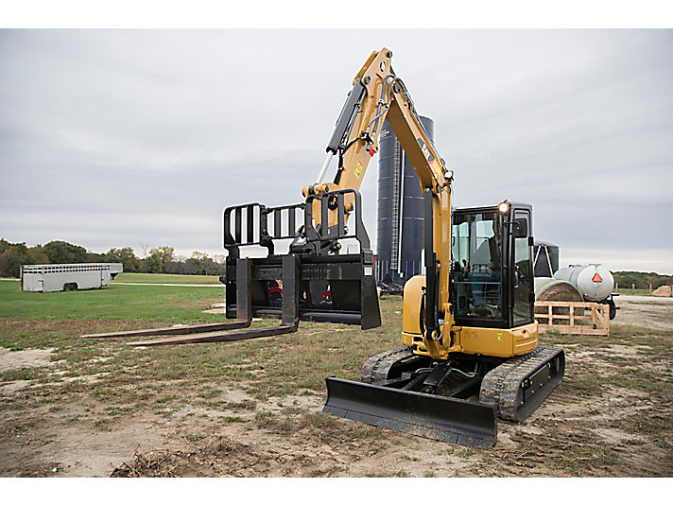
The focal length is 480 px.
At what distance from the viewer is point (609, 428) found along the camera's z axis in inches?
227

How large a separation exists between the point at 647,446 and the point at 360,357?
18.3 feet

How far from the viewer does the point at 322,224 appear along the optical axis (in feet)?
15.0

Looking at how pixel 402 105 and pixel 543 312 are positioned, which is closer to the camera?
pixel 402 105

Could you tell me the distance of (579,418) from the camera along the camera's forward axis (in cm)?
619

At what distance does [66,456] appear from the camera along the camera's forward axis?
485 cm

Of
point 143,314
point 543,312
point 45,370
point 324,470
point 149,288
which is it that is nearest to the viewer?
point 324,470

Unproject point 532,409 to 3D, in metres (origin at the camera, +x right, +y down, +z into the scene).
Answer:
(2.61, 2.08, 6.38)

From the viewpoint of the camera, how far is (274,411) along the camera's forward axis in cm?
633

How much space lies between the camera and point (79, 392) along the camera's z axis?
7.25m

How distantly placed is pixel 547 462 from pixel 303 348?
22.9 ft

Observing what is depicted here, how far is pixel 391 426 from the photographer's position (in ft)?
18.6

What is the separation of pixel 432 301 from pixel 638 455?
9.13 ft

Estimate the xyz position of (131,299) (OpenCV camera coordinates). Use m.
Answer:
(-10.38, 2.37, 24.34)

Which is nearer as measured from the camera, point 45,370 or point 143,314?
point 45,370

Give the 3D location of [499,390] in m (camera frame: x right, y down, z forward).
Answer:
(2.03, 1.71, 5.97)

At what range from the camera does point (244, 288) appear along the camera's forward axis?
16.1 feet

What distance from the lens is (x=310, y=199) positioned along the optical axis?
509 cm

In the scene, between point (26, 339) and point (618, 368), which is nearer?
point (618, 368)

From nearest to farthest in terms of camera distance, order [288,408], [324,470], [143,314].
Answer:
[324,470] < [288,408] < [143,314]

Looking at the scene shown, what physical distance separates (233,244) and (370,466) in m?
2.65

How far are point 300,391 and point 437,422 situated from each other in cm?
257

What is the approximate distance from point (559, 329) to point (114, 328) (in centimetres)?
1321
